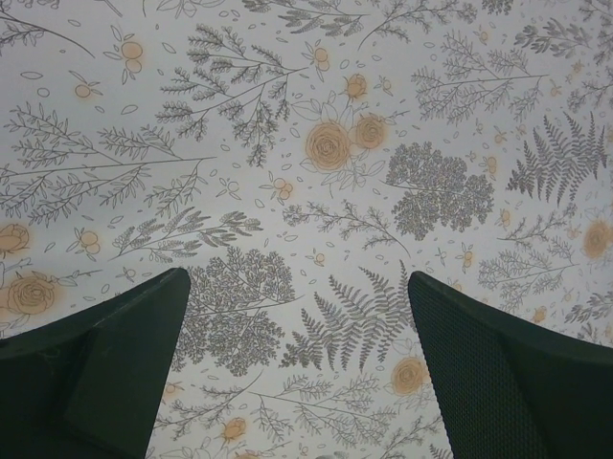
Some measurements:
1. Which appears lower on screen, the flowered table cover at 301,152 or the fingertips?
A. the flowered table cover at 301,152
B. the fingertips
B
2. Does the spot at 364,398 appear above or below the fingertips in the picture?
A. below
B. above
A
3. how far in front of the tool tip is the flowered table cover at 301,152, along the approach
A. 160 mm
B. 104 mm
A
